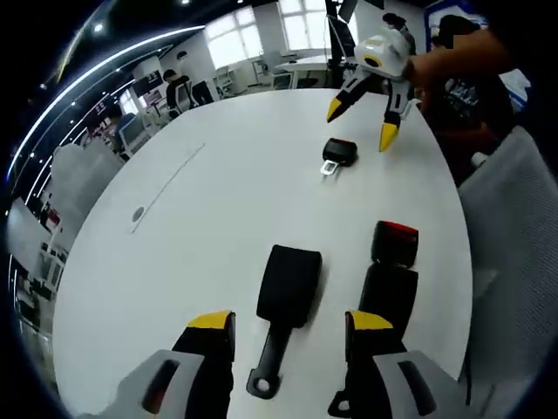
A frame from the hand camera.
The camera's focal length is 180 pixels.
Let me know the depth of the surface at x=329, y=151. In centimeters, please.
28.1

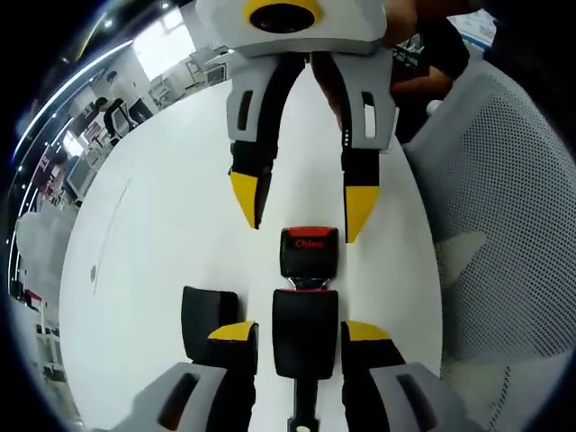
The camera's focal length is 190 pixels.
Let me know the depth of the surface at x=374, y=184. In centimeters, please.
10.6

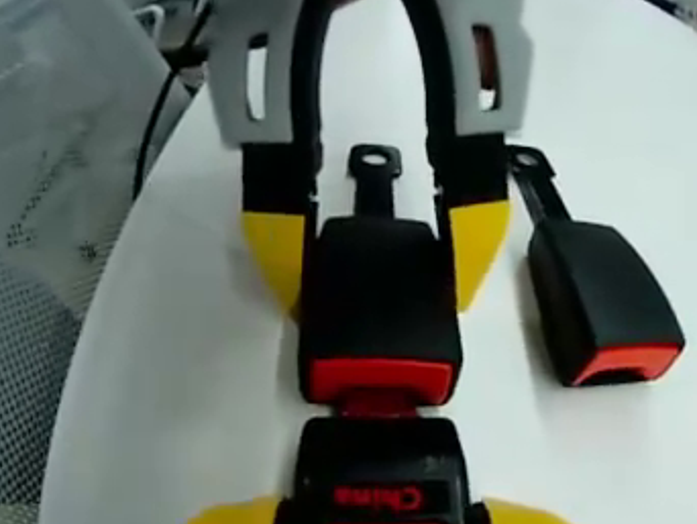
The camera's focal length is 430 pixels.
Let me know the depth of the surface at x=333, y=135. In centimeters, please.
25.4

